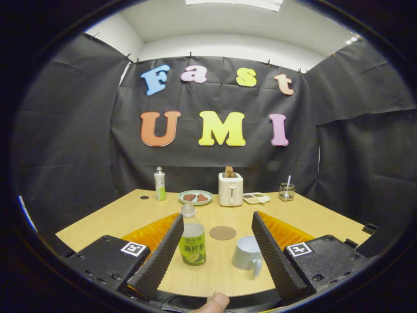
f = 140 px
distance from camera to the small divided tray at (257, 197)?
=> 743 millimeters, roughly.
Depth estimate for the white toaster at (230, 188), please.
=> 662 millimeters or so.
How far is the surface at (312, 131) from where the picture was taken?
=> 975 millimeters or so.
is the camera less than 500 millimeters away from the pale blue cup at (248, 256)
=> yes
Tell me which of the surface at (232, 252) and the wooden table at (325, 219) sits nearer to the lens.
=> That would be the surface at (232, 252).
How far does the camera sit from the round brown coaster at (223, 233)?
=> The round brown coaster at (223, 233) sits about 397 millimeters away.
